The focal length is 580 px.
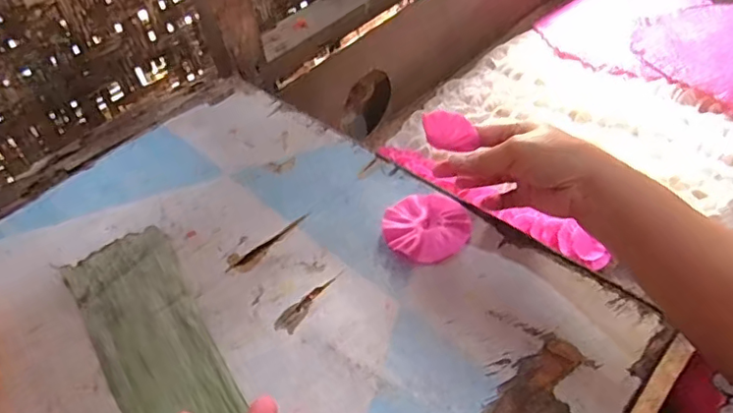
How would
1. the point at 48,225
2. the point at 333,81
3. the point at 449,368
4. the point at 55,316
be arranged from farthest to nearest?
the point at 333,81
the point at 48,225
the point at 55,316
the point at 449,368

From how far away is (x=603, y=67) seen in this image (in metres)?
0.969

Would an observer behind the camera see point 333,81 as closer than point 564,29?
Yes

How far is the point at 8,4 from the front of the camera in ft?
2.111

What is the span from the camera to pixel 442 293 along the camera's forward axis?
0.456 meters

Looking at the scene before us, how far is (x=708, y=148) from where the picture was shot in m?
0.839

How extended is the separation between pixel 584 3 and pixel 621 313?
2.830ft

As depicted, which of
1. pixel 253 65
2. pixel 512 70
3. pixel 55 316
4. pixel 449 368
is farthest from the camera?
pixel 512 70

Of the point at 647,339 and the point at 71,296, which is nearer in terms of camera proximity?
the point at 647,339

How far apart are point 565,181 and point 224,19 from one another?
18.82 inches

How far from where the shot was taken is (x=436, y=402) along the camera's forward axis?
398mm

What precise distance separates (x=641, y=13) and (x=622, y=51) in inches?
5.53

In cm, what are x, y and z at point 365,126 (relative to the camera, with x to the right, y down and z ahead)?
(-0.3, -14.0, 101.0)

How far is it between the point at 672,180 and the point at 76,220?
747 mm

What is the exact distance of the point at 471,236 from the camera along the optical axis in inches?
19.28

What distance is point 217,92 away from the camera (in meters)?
0.655

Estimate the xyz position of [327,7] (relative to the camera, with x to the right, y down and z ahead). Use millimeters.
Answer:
(-63, -325, 943)

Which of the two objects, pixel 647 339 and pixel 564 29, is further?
pixel 564 29

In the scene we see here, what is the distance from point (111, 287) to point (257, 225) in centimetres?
13.1

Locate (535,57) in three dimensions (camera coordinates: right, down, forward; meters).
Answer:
(0.295, -0.259, 1.005)

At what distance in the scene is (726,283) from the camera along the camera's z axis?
35.5 cm

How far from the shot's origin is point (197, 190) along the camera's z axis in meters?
0.558

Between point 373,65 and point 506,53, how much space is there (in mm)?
268
